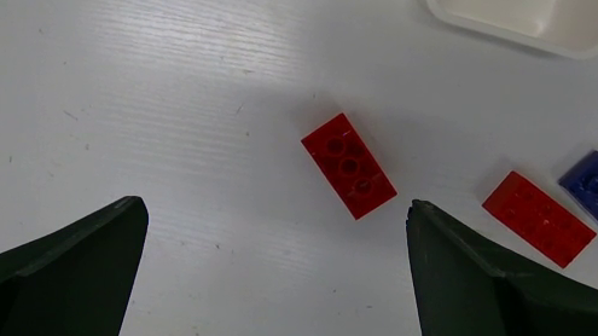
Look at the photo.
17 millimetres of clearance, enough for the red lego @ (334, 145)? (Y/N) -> N
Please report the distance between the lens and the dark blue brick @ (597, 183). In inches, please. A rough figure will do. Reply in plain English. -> The depth of the dark blue brick @ (597, 183) is 12 inches.
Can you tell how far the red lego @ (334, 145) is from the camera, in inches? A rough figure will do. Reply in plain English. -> From where the picture was taken, the red lego @ (334, 145) is about 12 inches away.
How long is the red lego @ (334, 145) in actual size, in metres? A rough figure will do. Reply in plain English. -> At its longest, the red lego @ (334, 145) measures roughly 0.06 metres.
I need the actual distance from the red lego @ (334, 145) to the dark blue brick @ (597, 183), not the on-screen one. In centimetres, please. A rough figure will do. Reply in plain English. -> The actual distance between the red lego @ (334, 145) and the dark blue brick @ (597, 183) is close to 17 centimetres.
